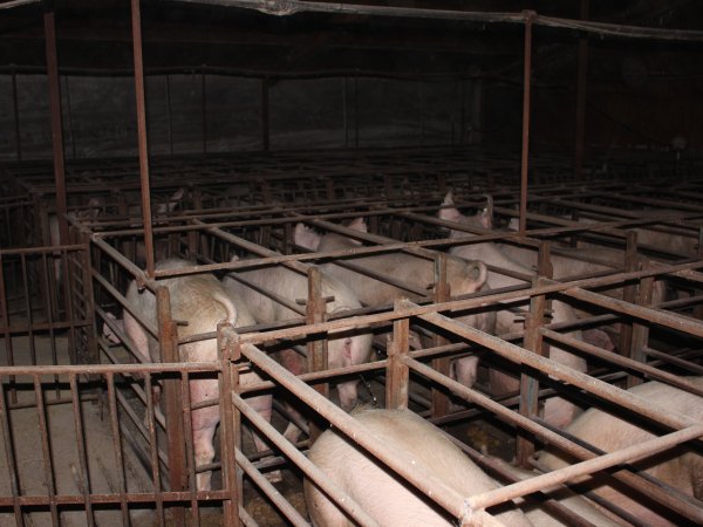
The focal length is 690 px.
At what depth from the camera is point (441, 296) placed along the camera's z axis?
13.5 feet

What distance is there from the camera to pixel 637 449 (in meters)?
1.66

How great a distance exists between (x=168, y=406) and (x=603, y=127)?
38.8 ft

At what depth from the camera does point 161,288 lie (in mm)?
3438

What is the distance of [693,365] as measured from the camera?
3.63 meters

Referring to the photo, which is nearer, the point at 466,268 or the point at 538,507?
the point at 538,507

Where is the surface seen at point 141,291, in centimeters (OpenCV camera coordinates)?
(-125, 16, 412)

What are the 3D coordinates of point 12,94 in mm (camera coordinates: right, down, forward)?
(-5414, -2702, 11068)

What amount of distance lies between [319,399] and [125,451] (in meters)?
3.29

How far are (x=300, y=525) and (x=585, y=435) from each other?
5.48 ft

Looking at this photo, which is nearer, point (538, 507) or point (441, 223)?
point (538, 507)

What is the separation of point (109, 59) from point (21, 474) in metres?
8.91

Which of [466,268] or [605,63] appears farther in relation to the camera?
[605,63]

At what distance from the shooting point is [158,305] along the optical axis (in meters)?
3.43

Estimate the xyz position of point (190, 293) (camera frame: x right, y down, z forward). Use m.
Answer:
(-1.00, 0.19, 4.30)

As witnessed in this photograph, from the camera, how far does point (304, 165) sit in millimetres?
9549

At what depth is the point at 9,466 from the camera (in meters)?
2.80

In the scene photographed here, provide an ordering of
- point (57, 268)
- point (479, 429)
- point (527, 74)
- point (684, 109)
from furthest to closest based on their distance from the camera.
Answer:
point (684, 109) → point (57, 268) → point (479, 429) → point (527, 74)

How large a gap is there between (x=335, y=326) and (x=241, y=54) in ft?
35.2

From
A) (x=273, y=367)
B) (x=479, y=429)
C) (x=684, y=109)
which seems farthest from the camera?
(x=684, y=109)

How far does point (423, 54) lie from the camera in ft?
45.7

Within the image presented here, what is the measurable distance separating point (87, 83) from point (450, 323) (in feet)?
34.9

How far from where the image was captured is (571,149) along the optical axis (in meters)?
13.4
